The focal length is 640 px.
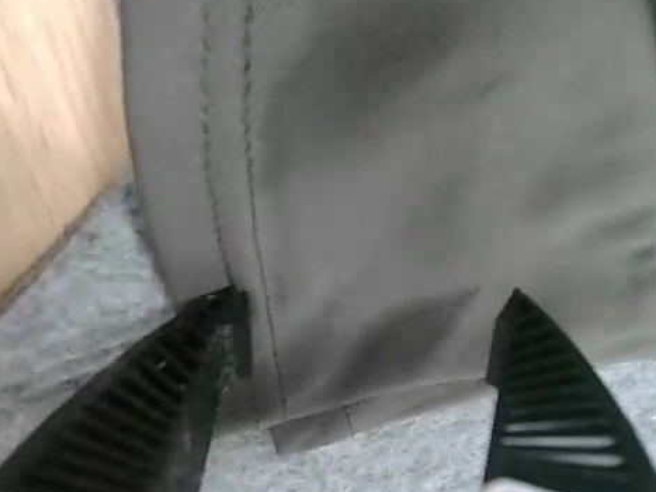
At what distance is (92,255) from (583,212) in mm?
99

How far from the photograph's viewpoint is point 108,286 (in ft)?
0.373

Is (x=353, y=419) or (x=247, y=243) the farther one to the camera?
(x=353, y=419)

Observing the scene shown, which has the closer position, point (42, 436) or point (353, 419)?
point (42, 436)

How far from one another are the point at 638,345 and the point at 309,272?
86 mm

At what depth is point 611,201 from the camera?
13.8cm

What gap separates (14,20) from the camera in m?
0.081

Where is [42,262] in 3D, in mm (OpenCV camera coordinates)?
(-49, 3, 107)

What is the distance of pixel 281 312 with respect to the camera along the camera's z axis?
0.131 metres

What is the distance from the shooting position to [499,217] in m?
0.133

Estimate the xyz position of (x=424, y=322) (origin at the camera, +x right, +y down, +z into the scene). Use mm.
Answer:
(21, 17, 143)

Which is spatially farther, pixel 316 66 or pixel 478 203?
pixel 478 203

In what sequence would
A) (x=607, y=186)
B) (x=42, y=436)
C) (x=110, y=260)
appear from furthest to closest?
(x=607, y=186) → (x=110, y=260) → (x=42, y=436)

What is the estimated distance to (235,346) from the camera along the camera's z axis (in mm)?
126

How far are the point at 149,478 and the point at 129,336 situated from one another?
1.63 inches

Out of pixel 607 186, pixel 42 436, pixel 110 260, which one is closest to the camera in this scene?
pixel 42 436

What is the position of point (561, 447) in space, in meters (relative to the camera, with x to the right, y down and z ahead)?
(0.031, 0.027, 0.091)

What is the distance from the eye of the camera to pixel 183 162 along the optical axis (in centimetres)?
10.4

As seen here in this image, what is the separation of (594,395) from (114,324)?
0.083 metres

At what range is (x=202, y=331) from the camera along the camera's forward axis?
0.381 feet

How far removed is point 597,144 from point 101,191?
0.309ft

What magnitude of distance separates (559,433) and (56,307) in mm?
85

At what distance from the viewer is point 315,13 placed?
0.098 meters
